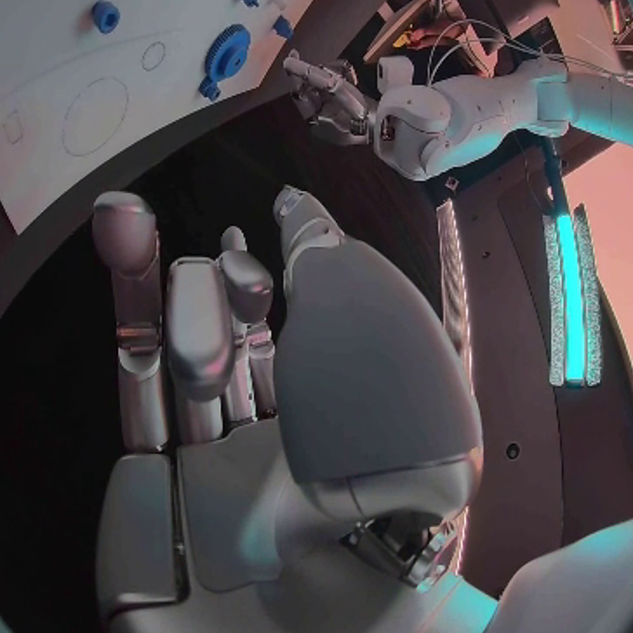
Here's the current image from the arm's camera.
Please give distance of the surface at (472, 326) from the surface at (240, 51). about 5.9 feet
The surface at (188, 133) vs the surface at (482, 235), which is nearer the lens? the surface at (188, 133)
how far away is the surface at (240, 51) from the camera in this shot about 0.6 feet
